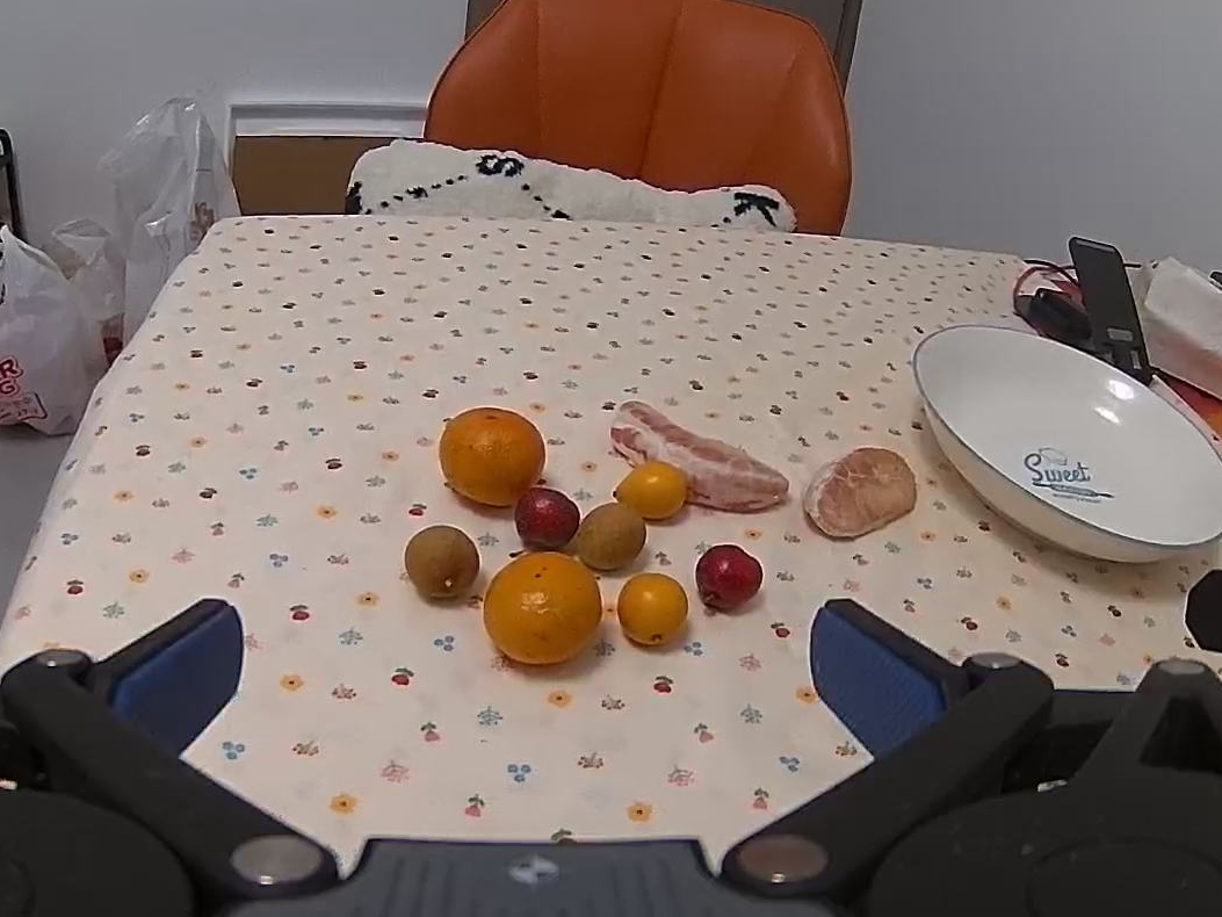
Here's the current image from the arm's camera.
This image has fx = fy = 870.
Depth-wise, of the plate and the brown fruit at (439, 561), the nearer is the brown fruit.
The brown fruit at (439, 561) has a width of three centimetres.
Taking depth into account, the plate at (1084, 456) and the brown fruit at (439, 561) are thirty-seven centimetres apart.
